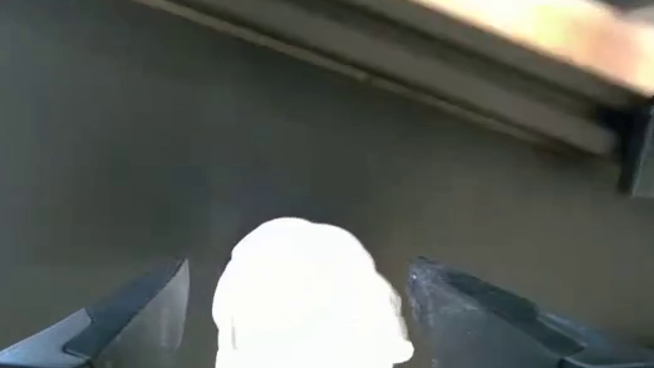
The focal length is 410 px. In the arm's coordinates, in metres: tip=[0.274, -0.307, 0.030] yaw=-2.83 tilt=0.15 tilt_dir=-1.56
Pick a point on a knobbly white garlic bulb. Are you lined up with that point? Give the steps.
Knobbly white garlic bulb: pixel (308, 323)
Where the gripper would land: (309, 279)
Gap right in the picture ≈ -0.002 m
Gap up in the picture ≈ -0.008 m
Picture right, in the arm's axes = (cos(yaw), sin(yaw)) = (cos(-2.83), sin(-2.83)) = (-0.952, -0.307)
Picture up, in the arm's axes = (-sin(yaw), cos(yaw)) = (0.307, -0.952)
Move = gap right × picture right + gap up × picture up = -0.002 × (-0.952, -0.307) + (-0.008) × (0.307, -0.952) = (-0.001, 0.008) m
Goal = tip + move = (0.274, -0.307) + (-0.001, 0.008) = (0.273, -0.299) m
Length of the move = √((-0.001)² + 0.008²) = 0.008 m
Lined up (within 0.02 m)? 0.008 < 0.02, so yes
